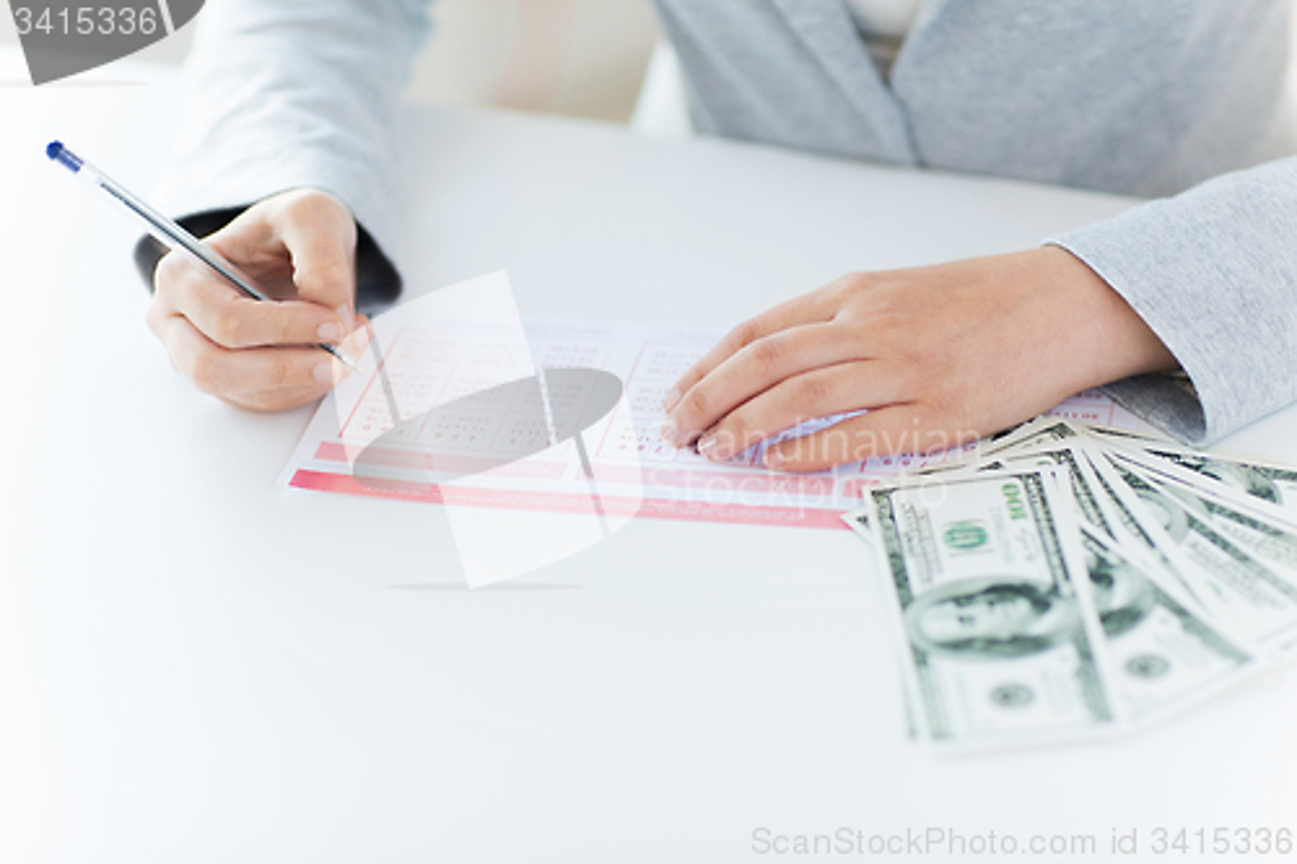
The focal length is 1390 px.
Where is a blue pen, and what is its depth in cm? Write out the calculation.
Location: (167, 229)
Edge pixels: (50, 146), (359, 369)
Span in pixels = sqrt((359 - 50)**2 + (369 - 146)**2) = 381 px
Actual span ~ 15.6 cm
Distance = focal length * actual span / span in pixels = 1390 * 15.6 / 381 = 56.9 cm
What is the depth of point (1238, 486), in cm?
53.5
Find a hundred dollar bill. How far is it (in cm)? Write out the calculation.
Location: (992, 611)
Edge pixels: (945, 483), (1041, 738)
Span in pixels = sqrt((1041 - 945)**2 + (738 - 483)**2) = 272 px
Actual span ~ 9.6 cm
Distance = focal length * actual span / span in pixels = 1390 * 9.6 / 272 = 49.1 cm
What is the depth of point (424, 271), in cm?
68.9
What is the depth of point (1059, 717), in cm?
45.9
